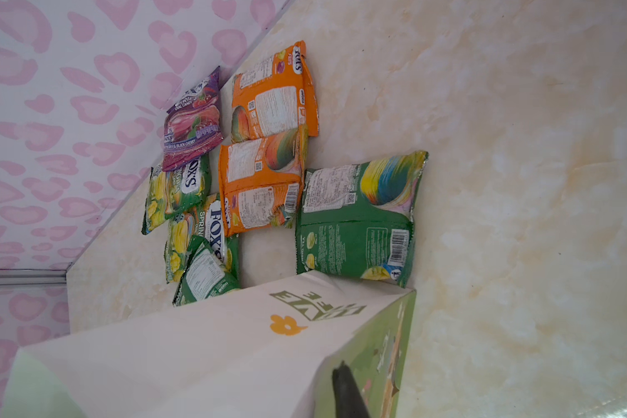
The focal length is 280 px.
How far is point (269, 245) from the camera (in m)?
0.403
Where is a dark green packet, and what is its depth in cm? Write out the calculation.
Location: (354, 234)
Endpoints: (349, 276), (366, 162)
Size in pixels = √((366 - 349)² + (276 - 162)²) = 115 px
True size ≈ 11.6 cm
Depth = focal length × true size / size in pixels = 280 × 11.6 / 115 = 28.2 cm
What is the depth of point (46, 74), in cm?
41.7
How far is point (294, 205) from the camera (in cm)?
35.2
